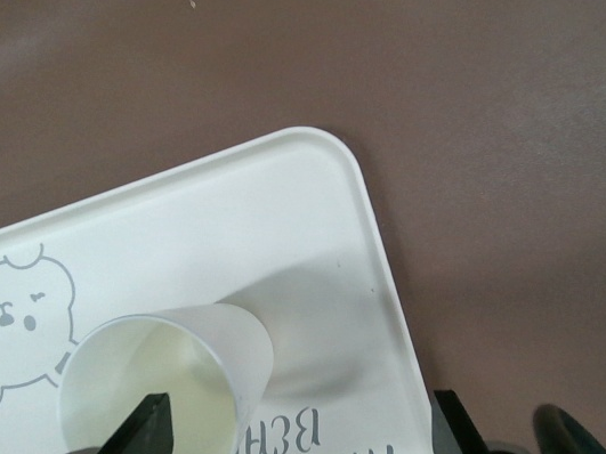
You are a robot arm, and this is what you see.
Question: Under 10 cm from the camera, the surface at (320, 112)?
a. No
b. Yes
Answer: a

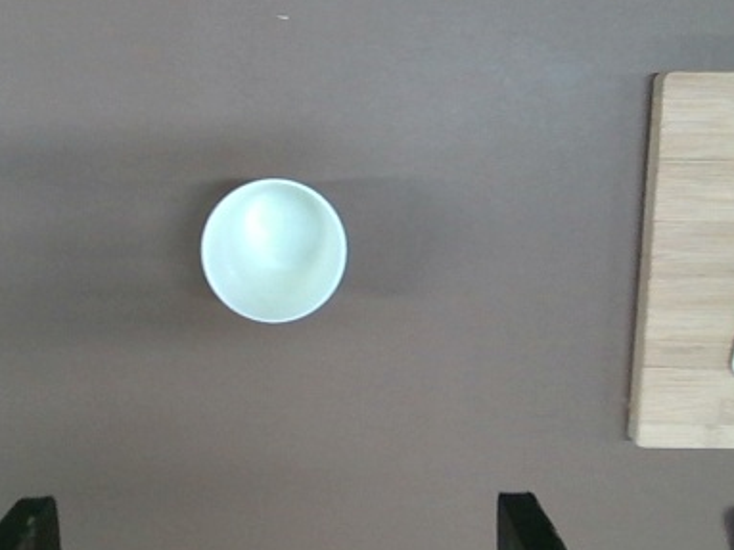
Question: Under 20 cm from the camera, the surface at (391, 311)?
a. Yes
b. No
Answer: b

